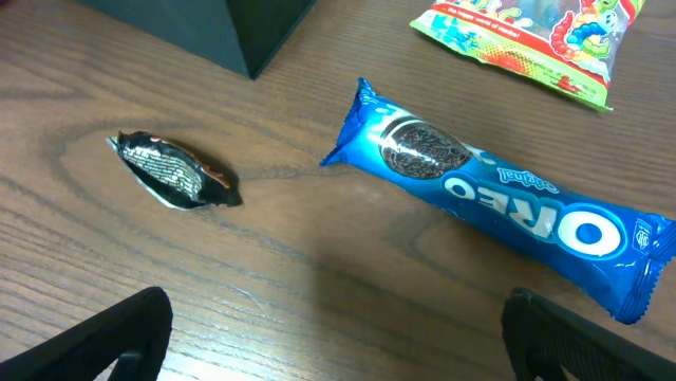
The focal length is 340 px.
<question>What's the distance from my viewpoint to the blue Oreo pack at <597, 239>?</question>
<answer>6.4 inches</answer>
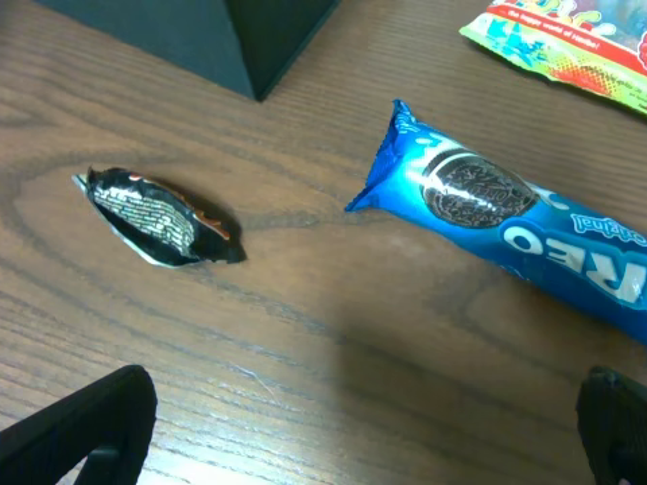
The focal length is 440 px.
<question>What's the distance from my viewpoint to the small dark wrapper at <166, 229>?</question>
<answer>7.5 inches</answer>
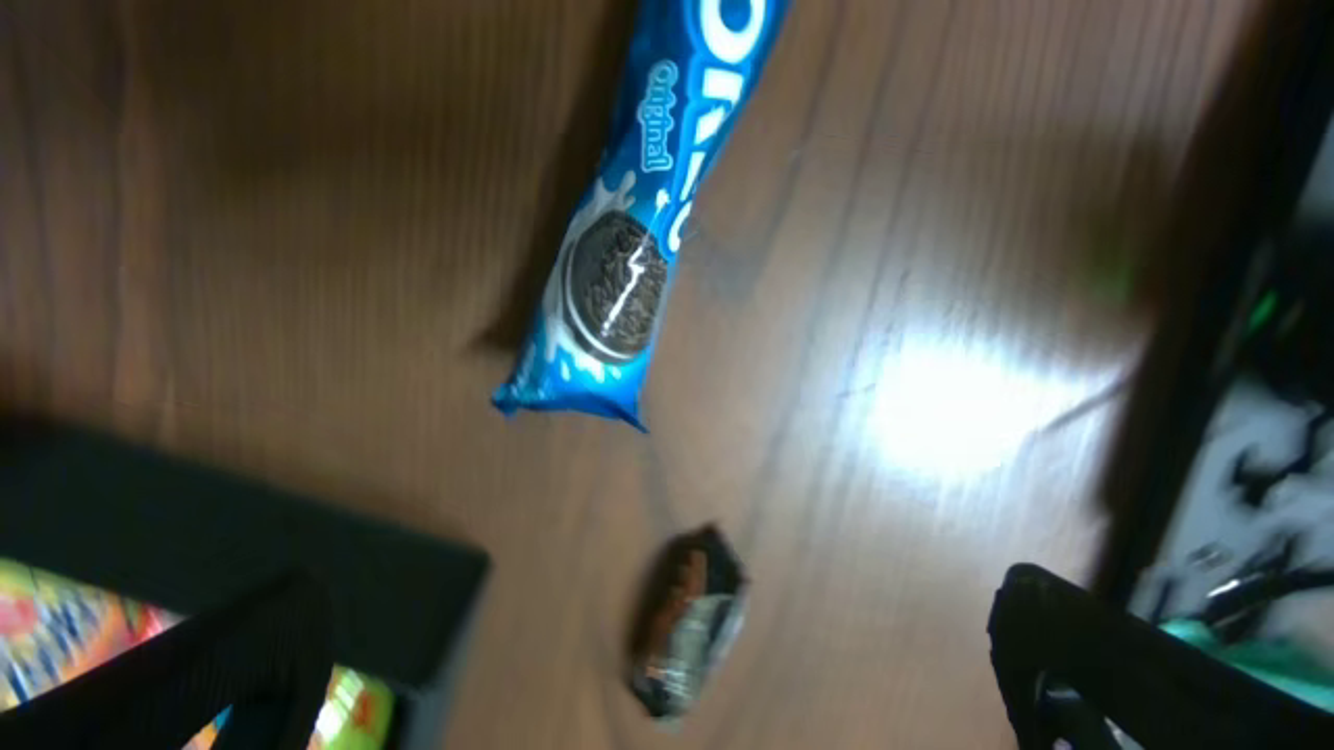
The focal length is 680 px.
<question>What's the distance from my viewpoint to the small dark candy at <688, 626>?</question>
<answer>10.3 inches</answer>
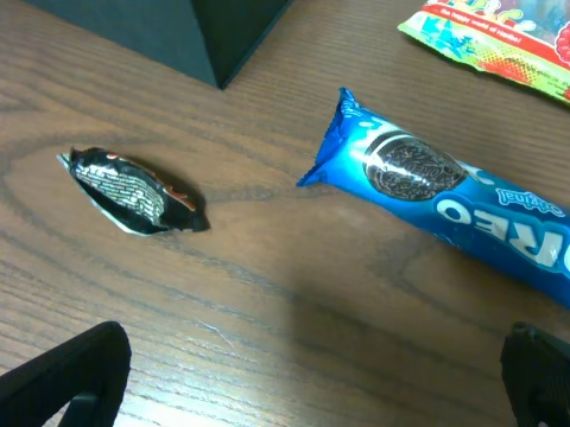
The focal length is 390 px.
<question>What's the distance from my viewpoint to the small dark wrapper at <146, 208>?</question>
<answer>7.4 inches</answer>
